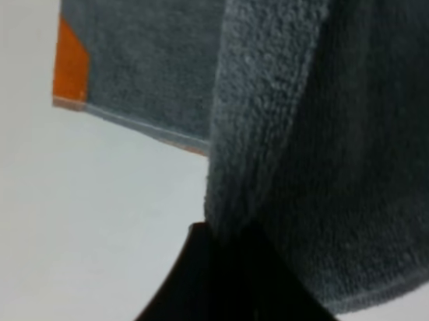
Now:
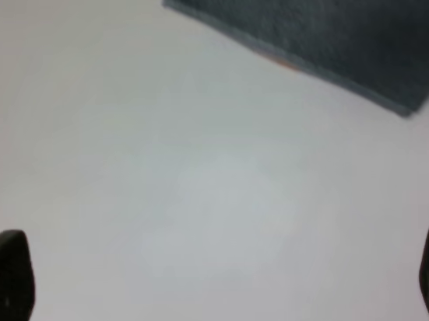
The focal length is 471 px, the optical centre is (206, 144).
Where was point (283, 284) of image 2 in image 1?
out of view
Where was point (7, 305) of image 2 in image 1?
on the gripper
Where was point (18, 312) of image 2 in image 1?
on the gripper
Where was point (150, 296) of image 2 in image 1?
out of view
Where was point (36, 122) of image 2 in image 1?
out of view
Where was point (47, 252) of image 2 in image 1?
out of view
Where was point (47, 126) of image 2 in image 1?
out of view
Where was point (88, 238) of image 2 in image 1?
out of view
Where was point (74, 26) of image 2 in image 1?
out of view
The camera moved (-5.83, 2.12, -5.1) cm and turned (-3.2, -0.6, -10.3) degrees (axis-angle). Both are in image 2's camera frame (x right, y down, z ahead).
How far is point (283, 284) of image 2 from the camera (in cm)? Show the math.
Match in image 1: out of view, so can't triangulate
Depth ~ 30.7 cm
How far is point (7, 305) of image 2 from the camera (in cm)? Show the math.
Match in image 1: it moves with the camera, so can't triangulate
Depth ~ 11.1 cm
